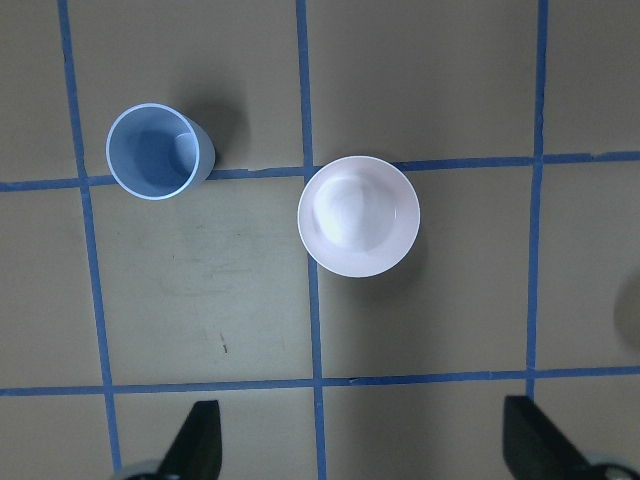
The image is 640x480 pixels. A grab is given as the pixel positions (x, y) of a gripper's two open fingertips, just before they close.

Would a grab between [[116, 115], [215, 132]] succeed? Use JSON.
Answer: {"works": true}

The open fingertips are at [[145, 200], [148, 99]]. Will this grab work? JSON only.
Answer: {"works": true}

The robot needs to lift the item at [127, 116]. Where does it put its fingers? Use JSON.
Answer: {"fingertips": [[160, 202], [163, 101]]}

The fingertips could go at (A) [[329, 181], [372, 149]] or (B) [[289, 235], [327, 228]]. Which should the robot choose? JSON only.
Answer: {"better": "B", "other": "slips"}

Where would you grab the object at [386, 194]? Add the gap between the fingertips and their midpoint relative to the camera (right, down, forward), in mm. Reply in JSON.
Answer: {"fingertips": [[375, 203], [416, 179]], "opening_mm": 48, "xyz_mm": [75, -51, 474]}

